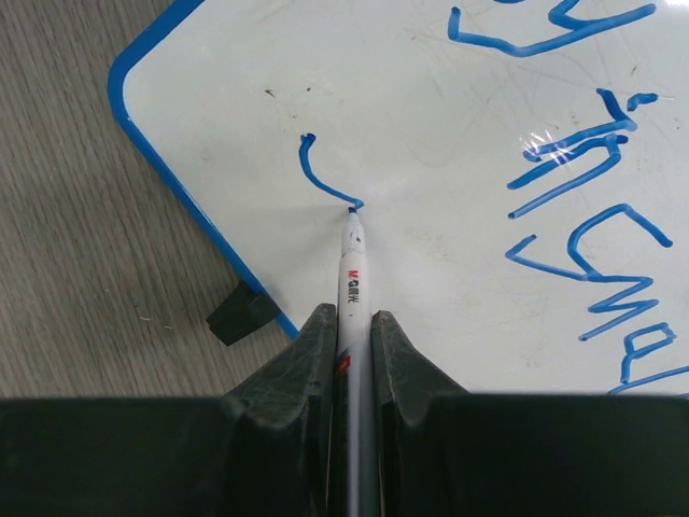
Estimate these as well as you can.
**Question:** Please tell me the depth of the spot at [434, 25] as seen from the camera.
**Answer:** 147 mm

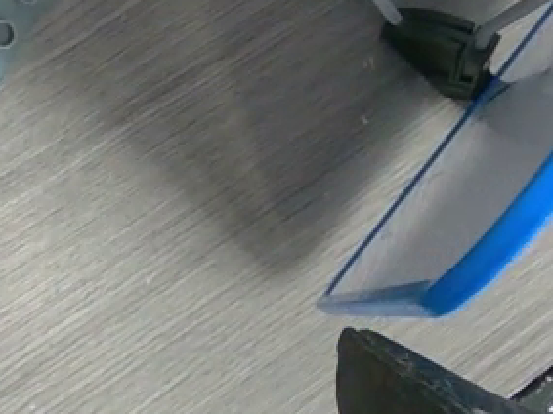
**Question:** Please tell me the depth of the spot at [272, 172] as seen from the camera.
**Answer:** 335 mm

